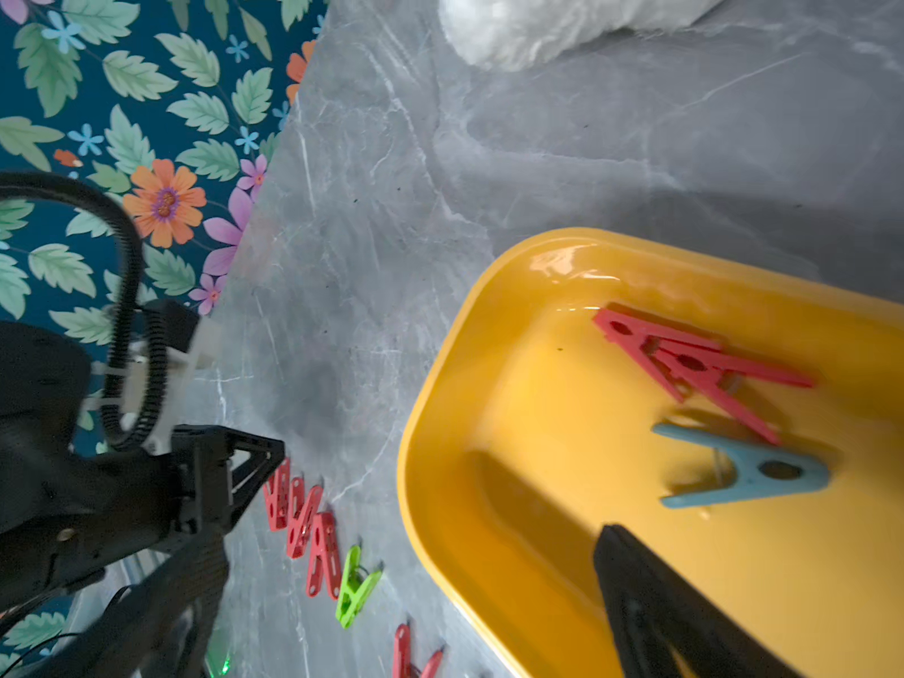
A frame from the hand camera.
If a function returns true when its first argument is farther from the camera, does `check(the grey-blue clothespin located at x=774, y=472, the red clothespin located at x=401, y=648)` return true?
no
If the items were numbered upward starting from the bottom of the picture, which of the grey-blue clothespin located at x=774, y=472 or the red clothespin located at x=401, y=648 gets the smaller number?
the red clothespin
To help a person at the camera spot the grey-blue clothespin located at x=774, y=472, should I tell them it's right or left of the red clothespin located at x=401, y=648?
right
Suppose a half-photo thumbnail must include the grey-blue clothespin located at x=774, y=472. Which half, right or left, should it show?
right
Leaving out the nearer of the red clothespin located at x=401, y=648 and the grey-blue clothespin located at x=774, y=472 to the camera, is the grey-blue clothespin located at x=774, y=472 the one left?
no
